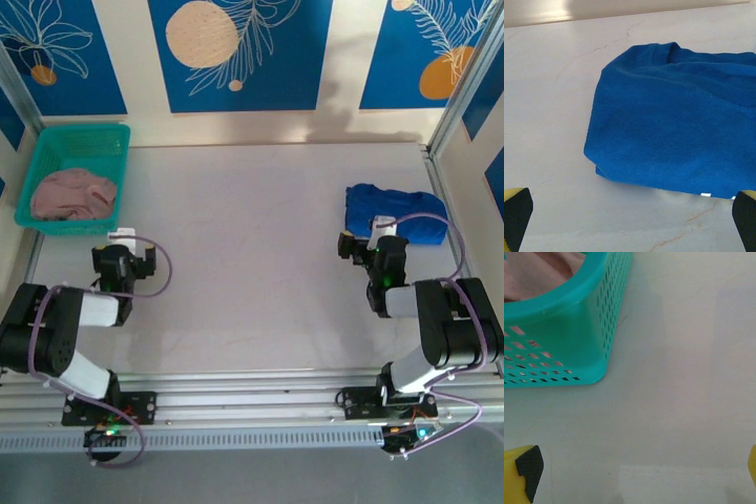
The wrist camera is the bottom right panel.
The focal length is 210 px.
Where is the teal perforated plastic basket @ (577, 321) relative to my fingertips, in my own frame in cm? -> left: 3.6; up: 5.2; forward: 4.4
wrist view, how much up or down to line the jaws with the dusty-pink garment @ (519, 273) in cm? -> up: 7.6
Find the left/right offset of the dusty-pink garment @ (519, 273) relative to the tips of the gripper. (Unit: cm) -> left: 9.6
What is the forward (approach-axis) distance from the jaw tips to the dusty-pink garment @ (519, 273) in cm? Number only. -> 10.7
